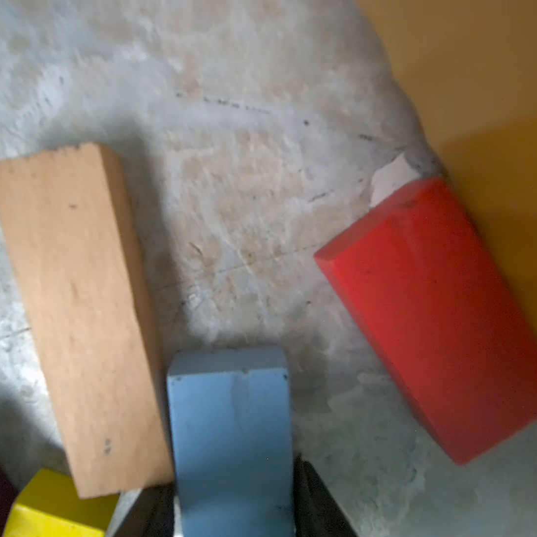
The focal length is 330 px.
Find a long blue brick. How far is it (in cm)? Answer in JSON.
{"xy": [229, 388], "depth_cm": 7.4}
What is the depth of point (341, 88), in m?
0.078
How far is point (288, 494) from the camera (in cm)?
7.9
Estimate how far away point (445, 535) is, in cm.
10.2
